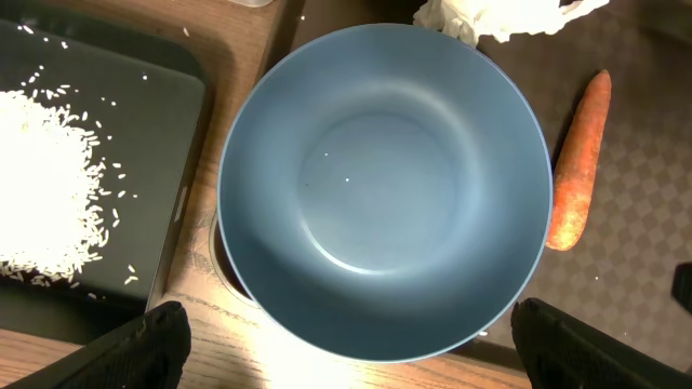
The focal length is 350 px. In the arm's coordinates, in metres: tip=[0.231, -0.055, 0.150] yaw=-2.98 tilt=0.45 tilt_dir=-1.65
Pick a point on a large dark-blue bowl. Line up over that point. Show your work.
Large dark-blue bowl: pixel (385, 184)
Going straight down, the gripper lands at: (321, 237)
Offset right in the picture ≈ 0.046 m
Offset up in the picture ≈ 0.038 m
Picture right, in the arm's axes = (cos(yaw), sin(yaw)) = (cos(-2.98), sin(-2.98)) = (-0.987, -0.161)
Picture up, in the arm's axes = (-sin(yaw), cos(yaw)) = (0.161, -0.987)
Move = offset right · picture right + offset up · picture up = 0.046 · (-0.987, -0.161) + 0.038 · (0.161, -0.987) = (-0.039, -0.045) m
Goal = tip + move = (0.231, -0.055) + (-0.039, -0.045) = (0.192, -0.100) m
Length of the move = √((-0.039)² + (-0.045)²) = 0.060 m
Lined up before the move (within 0.02 m)? 0.060 ≥ 0.02, so no
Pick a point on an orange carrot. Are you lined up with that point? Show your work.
Orange carrot: pixel (575, 171)
Going straight down, the gripper lands at: (321, 237)
Offset right in the picture ≈ 0.175 m
Offset up in the picture ≈ 0.048 m
Picture right, in the arm's axes = (cos(yaw), sin(yaw)) = (cos(-2.98), sin(-2.98)) = (-0.987, -0.161)
Picture up, in the arm's axes = (-sin(yaw), cos(yaw)) = (0.161, -0.987)
Move = offset right · picture right + offset up · picture up = 0.175 · (-0.987, -0.161) + 0.048 · (0.161, -0.987) = (-0.165, -0.076) m
Goal = tip + move = (0.231, -0.055) + (-0.165, -0.076) = (0.066, -0.131) m
Length of the move = √((-0.165)² + (-0.076)²) = 0.182 m
Lined up (within 0.02 m)? 0.182 ≥ 0.02, so no
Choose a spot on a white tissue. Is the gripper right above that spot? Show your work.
White tissue: pixel (467, 19)
Going straight down, the gripper lands at: (321, 237)
Offset right in the picture ≈ 0.095 m
Offset up in the picture ≈ 0.150 m
Picture right, in the arm's axes = (cos(yaw), sin(yaw)) = (cos(-2.98), sin(-2.98)) = (-0.987, -0.161)
Picture up, in the arm's axes = (-sin(yaw), cos(yaw)) = (0.161, -0.987)
Move = offset right · picture right + offset up · picture up = 0.095 · (-0.987, -0.161) + 0.150 · (0.161, -0.987) = (-0.070, -0.163) m
Goal = tip + move = (0.231, -0.055) + (-0.070, -0.163) = (0.161, -0.218) m
Length of the move = √((-0.070)² + (-0.163)²) = 0.177 m
Lined up (within 0.02 m)? 0.177 ≥ 0.02, so no
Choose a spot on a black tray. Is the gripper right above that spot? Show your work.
Black tray: pixel (155, 120)
Going straight down, the gripper lands at: (321, 237)
Offset right in the picture ≈ -0.113 m
Offset up in the picture ≈ 0.079 m
Picture right, in the arm's axes = (cos(yaw), sin(yaw)) = (cos(-2.98), sin(-2.98)) = (-0.987, -0.161)
Picture up, in the arm's axes = (-sin(yaw), cos(yaw)) = (0.161, -0.987)
Move = offset right · picture right + offset up · picture up = -0.113 · (-0.987, -0.161) + 0.079 · (0.161, -0.987) = (0.124, -0.060) m
Goal = tip + move = (0.231, -0.055) + (0.124, -0.060) = (0.355, -0.115) m
Length of the move = √(0.124² + (-0.060)²) = 0.138 m
Lined up (within 0.02 m)? 0.138 ≥ 0.02, so no
